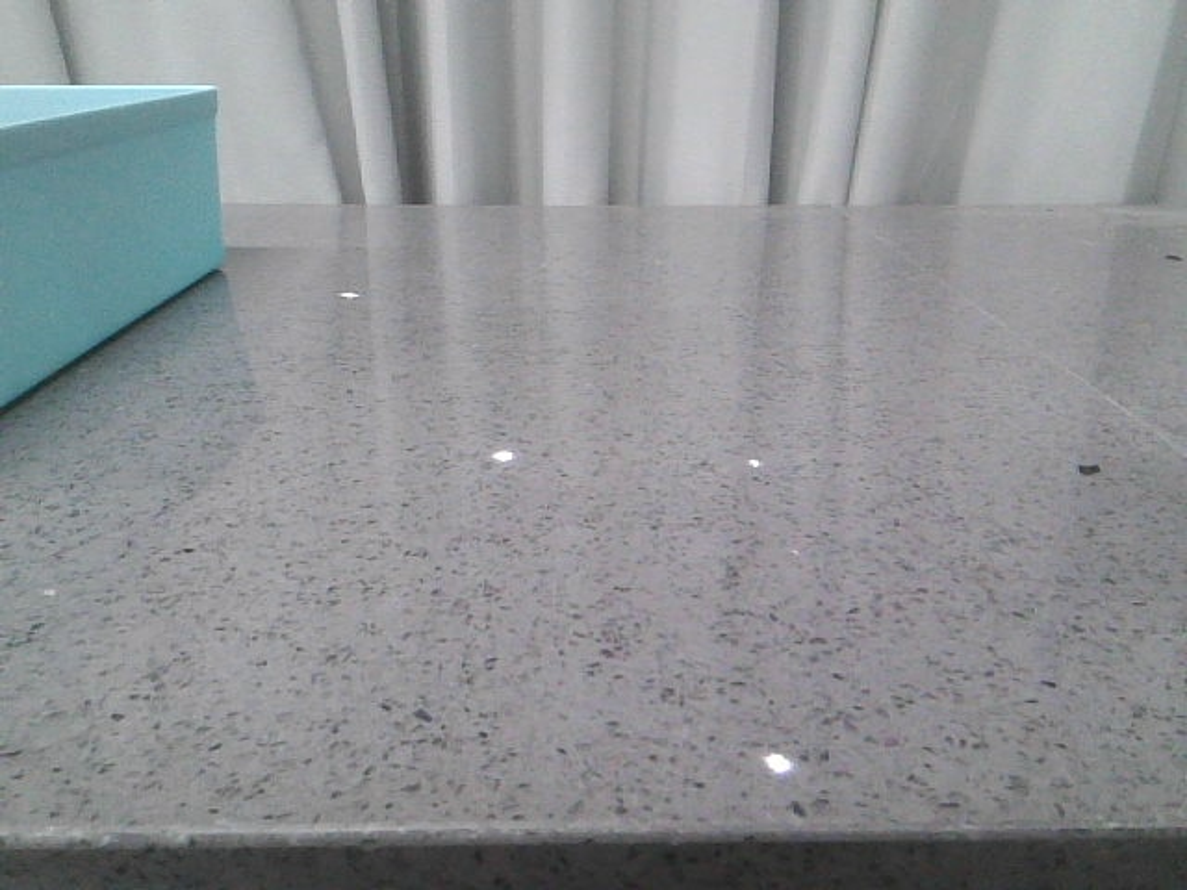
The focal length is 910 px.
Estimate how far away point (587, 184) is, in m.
0.747
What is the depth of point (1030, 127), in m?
0.769
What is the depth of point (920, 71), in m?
0.721
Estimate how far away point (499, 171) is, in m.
0.804
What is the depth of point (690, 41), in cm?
72.5
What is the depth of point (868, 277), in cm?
77.4
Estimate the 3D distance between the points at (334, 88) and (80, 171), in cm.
44.4
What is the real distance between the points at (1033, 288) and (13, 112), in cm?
77.5
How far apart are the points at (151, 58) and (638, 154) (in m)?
0.406
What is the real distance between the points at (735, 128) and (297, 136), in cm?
34.9
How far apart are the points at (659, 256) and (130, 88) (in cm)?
45.4
